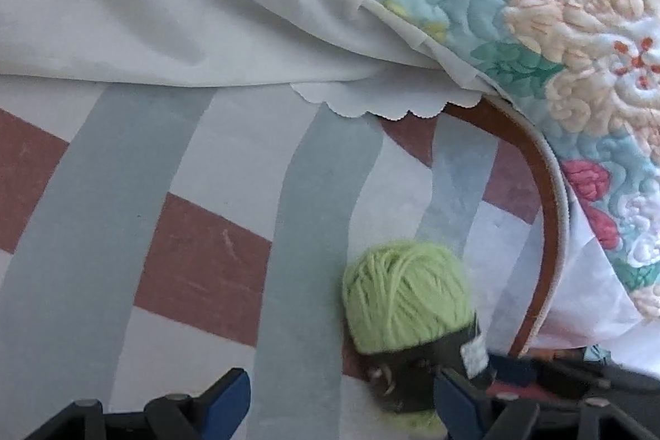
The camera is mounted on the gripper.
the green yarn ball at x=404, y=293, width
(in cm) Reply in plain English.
I'd estimate 8 cm.
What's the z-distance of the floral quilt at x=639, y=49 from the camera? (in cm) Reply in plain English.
Around 18 cm.
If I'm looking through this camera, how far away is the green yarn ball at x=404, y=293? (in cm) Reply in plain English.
That's 23 cm.
